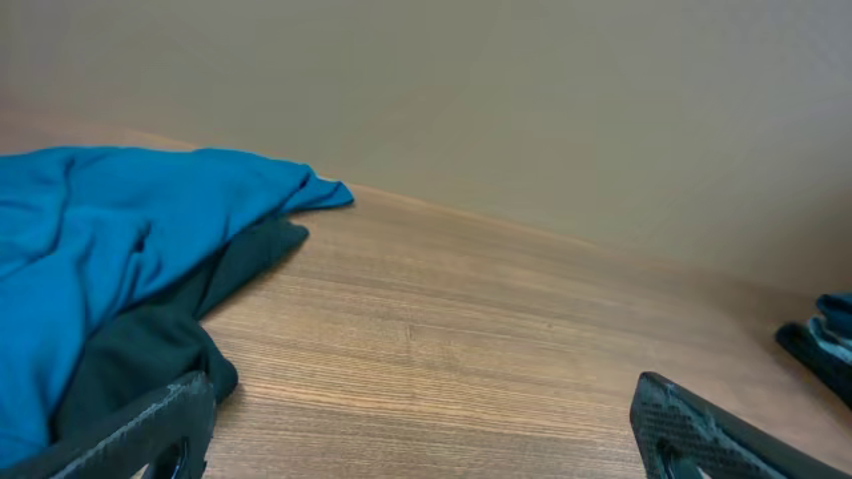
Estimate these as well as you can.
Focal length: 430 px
Measure the gap from the fingertips to the black garment at 152,346. Answer in cm. No need to be exact. The black garment at 152,346 is 22 cm away.
